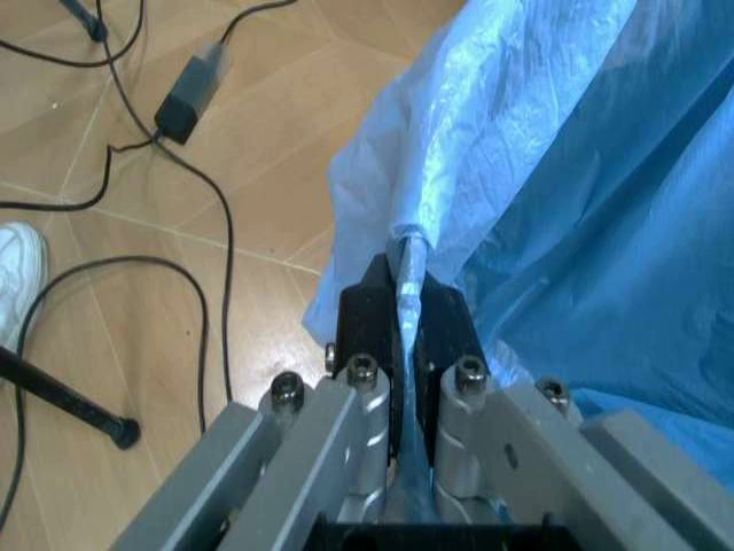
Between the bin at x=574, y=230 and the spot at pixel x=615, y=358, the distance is 7.0 cm.
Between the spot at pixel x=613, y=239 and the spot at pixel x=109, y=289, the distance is 67.2 cm.
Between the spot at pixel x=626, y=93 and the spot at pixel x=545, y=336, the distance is 12.9 cm.
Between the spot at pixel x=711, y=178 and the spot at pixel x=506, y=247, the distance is 10.1 cm.
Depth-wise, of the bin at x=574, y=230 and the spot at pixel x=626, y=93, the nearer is the spot at pixel x=626, y=93.
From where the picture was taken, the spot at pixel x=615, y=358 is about 23.7 cm away.
